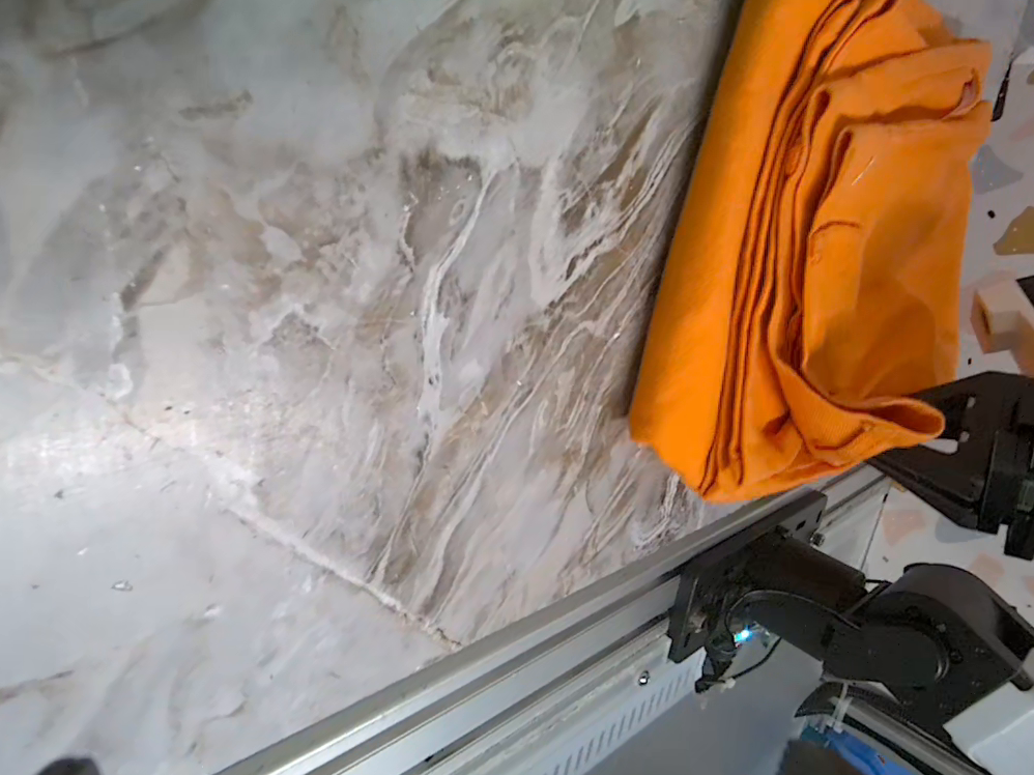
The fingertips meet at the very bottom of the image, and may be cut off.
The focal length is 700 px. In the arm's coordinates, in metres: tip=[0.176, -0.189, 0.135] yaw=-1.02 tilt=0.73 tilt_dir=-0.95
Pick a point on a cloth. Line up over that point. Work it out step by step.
Cloth: at (802, 326)
Spot straight below the gripper: (127, 435)
Gap right in the image ≈ 0.297 m
Gap up in the image ≈ -0.032 m (measured parallel to the ground, though from here the point appears above the landing spot)
Image right, in the arm's axes = (cos(yaw), sin(yaw)) = (cos(-1.02), sin(-1.02)) = (0.523, -0.852)
Image up, in the arm's axes = (-sin(yaw), cos(yaw)) = (0.852, 0.523)
Move = gap right × image right + gap up × image up = 0.297 × (0.523, -0.852) + (-0.032) × (0.852, 0.523) = (0.128, -0.270) m
Target = tip + move = (0.176, -0.189) + (0.128, -0.270) = (0.304, -0.459) m
Length of the move = √(0.128² + (-0.270)²) = 0.299 m
Already lined up (within 0.02 m)? 0.299 ≥ 0.02, so no
